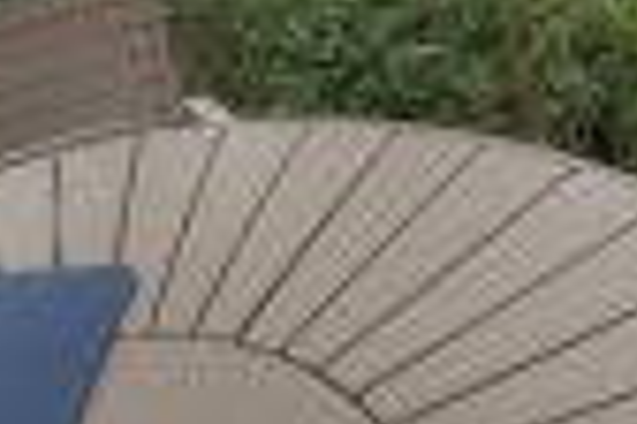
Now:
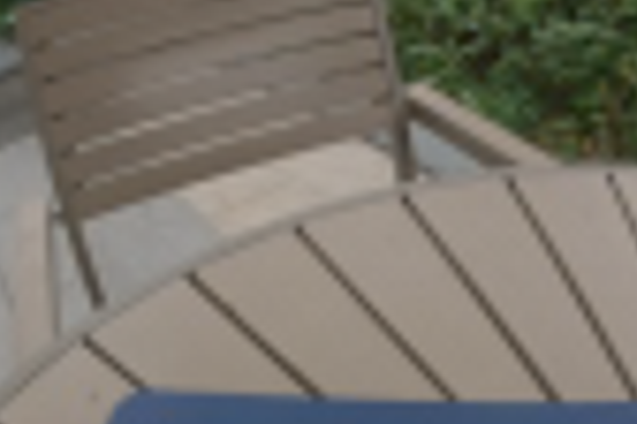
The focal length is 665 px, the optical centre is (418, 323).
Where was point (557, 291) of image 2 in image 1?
[120, 205]
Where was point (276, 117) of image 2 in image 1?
[71, 128]
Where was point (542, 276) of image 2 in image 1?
[116, 196]
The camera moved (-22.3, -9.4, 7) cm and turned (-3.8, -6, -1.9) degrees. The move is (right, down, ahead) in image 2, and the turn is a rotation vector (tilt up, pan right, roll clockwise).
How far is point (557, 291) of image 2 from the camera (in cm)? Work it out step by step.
In image 1: (120, 205)
Lens distortion: too large to triangulate
Estimated depth ≈ 34.5 cm
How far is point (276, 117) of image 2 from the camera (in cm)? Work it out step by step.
In image 1: (71, 128)
Lens distortion: too large to triangulate
Estimated depth ≈ 79.1 cm
